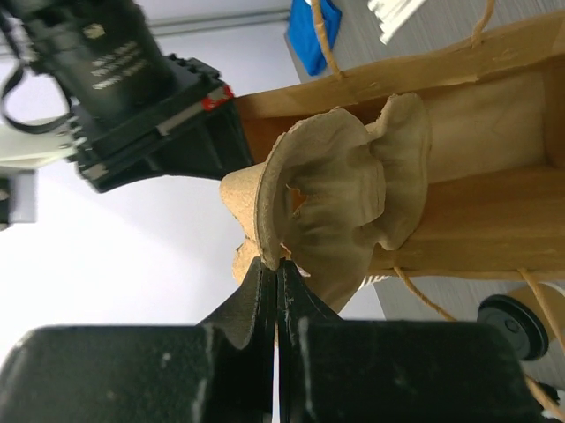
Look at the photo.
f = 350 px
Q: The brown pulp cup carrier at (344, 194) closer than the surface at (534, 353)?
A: yes
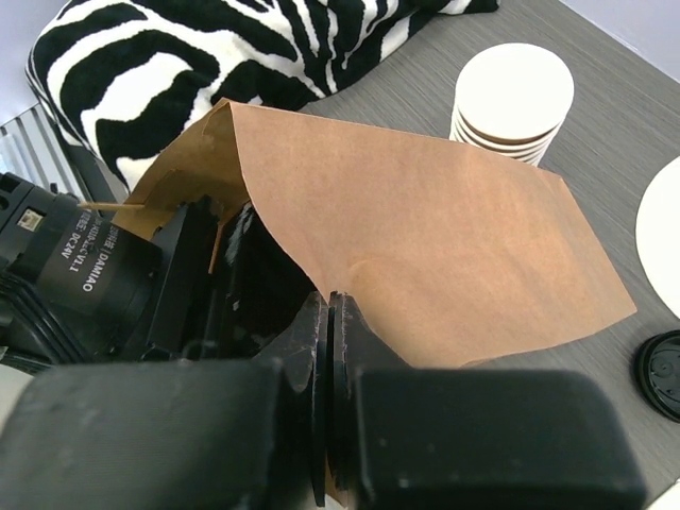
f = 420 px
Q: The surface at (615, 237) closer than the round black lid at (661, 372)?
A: no
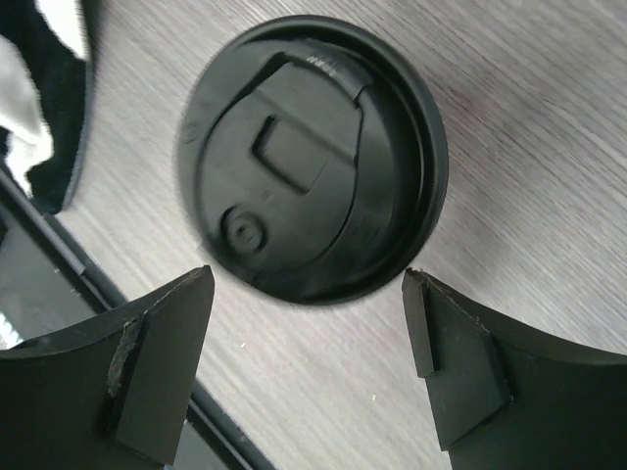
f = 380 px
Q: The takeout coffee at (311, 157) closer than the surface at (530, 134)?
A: yes
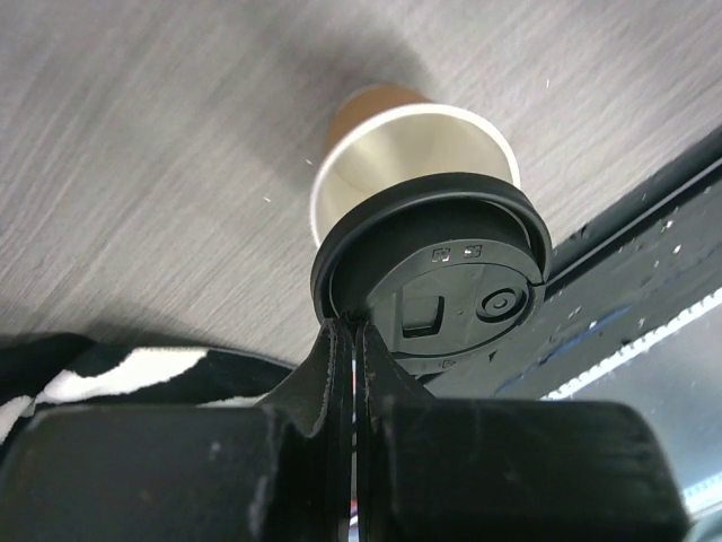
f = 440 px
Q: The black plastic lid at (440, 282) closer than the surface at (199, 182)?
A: yes
